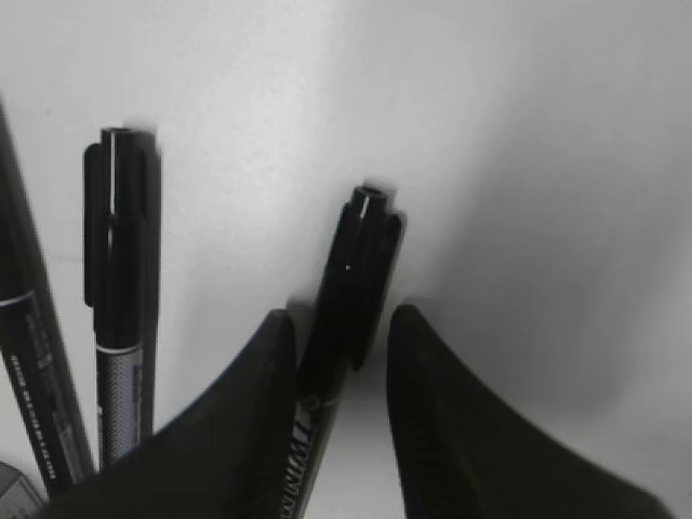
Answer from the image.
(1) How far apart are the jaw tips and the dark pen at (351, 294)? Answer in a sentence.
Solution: The gap is 23 mm.
